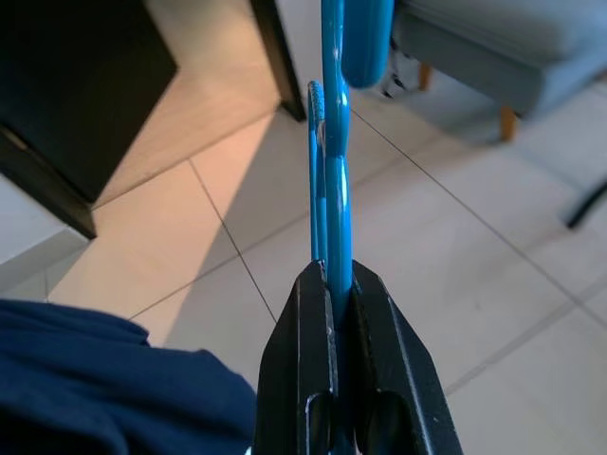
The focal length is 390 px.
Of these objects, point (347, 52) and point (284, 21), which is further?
point (284, 21)

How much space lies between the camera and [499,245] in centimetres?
84.9

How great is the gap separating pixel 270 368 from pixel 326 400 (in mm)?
12

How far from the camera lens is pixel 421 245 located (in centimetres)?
89.1

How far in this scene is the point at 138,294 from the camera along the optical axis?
1.004 m

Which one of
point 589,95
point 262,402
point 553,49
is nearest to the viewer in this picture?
point 262,402

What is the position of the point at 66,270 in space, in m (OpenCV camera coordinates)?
(-0.690, 0.147, 1.116)

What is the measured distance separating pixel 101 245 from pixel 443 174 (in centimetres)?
98.8

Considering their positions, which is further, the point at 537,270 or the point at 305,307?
the point at 537,270

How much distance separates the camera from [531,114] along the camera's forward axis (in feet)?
2.836

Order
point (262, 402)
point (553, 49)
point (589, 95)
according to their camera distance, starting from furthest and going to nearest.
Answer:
point (589, 95)
point (553, 49)
point (262, 402)

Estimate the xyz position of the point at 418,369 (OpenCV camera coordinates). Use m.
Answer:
(0.020, 0.026, 0.067)

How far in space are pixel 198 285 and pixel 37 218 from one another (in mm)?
484

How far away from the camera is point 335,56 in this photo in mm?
81

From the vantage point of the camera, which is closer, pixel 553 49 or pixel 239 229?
pixel 553 49

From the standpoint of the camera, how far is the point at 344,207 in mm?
81

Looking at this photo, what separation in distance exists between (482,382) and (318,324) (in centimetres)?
78.4

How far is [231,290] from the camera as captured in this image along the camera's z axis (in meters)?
0.956

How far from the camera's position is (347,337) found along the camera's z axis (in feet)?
0.265

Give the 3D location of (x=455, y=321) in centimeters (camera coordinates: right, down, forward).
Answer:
(31.3, 20.9, 78.9)

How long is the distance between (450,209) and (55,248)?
110.0 cm

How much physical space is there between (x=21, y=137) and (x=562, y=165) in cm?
135.6

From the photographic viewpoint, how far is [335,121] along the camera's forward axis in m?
0.081
